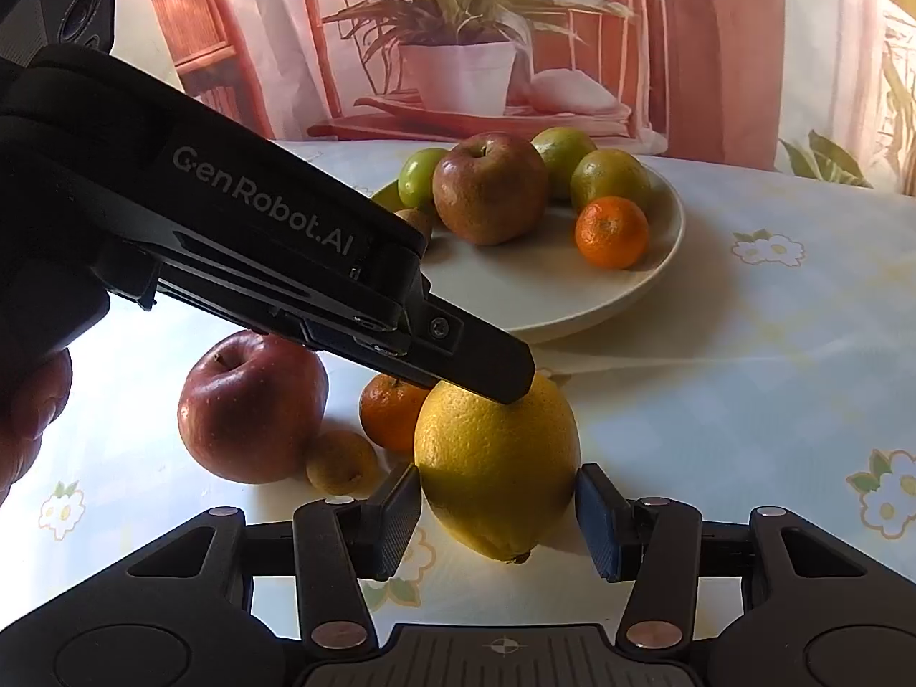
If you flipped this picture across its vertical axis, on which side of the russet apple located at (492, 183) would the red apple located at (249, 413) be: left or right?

right

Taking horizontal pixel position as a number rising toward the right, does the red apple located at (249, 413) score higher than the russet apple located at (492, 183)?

no

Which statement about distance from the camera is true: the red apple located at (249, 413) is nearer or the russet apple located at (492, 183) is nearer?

the red apple is nearer

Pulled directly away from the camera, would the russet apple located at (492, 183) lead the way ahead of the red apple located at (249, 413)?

yes

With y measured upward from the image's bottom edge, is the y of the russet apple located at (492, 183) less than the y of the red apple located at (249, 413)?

no

